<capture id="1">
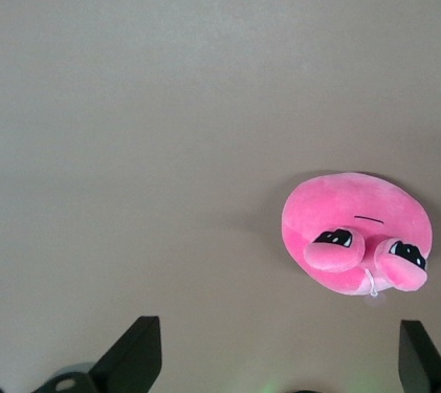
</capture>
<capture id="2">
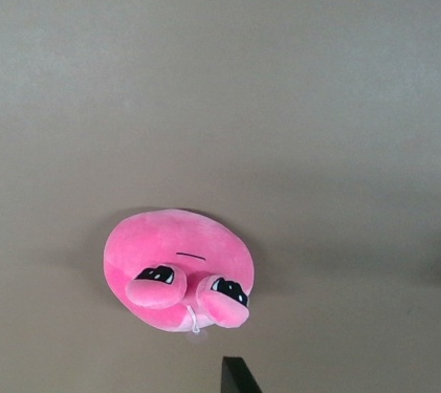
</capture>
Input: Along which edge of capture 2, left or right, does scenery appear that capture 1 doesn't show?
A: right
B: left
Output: A: right
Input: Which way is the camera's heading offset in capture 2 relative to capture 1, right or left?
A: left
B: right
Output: B: right
